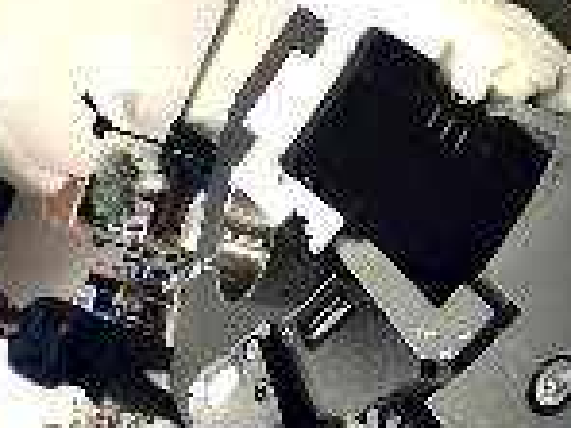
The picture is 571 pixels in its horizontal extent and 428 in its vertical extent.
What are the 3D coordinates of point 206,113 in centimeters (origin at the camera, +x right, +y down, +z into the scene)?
(-30.6, -39.5, 110.2)

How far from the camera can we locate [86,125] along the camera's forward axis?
1.31 meters

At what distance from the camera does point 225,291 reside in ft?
1.24

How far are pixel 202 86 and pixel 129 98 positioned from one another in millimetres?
382

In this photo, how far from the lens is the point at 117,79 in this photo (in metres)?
0.91

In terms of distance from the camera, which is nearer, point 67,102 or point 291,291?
point 291,291

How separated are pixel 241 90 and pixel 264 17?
302 mm

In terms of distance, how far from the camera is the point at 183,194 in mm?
1565

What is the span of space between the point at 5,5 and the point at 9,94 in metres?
0.82

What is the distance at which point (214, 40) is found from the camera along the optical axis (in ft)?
2.43

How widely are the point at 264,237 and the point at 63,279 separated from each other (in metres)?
6.41

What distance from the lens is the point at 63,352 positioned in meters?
1.25

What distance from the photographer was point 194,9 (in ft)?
2.01

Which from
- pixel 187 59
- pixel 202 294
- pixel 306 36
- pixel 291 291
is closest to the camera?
pixel 291 291

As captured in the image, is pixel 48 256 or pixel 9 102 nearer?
pixel 9 102

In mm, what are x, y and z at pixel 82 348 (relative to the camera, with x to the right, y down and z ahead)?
(-1002, 823, 1344)

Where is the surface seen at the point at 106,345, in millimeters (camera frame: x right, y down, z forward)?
(-909, 801, 1432)

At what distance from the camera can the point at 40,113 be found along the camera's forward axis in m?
1.23

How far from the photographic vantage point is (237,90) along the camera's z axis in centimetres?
94.0

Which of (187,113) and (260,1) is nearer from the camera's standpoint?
(260,1)

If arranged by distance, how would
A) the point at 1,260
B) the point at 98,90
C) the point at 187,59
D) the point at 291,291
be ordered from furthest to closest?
the point at 1,260
the point at 98,90
the point at 187,59
the point at 291,291

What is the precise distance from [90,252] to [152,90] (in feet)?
18.73

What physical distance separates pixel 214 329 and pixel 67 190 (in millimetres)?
2378
